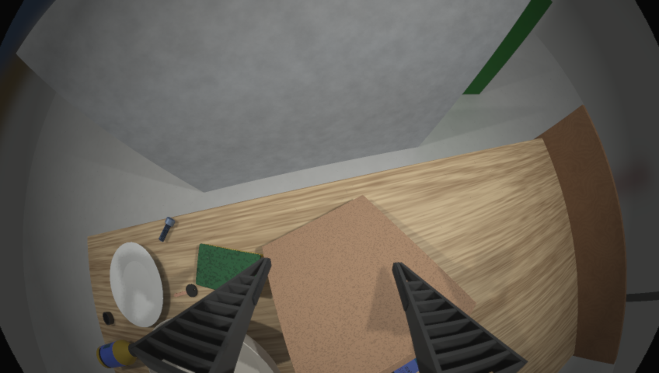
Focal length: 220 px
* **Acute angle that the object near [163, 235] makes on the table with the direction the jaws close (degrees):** 64
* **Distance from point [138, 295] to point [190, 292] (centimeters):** 14.2
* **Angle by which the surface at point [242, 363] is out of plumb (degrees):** 90
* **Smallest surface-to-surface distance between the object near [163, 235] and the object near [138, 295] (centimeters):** 3.7
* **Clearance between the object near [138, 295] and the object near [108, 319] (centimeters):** 5.7
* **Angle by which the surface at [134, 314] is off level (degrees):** 17
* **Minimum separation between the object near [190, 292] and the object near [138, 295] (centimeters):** 2.1
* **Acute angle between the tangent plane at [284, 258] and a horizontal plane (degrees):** 45
